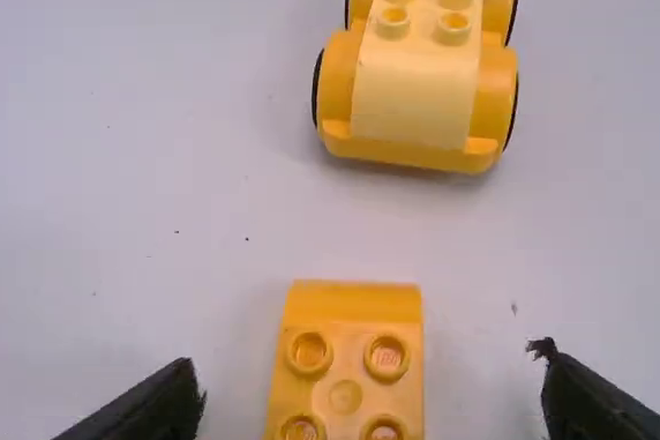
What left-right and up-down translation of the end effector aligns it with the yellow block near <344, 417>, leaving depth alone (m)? left by 0.005 and down by 0.001
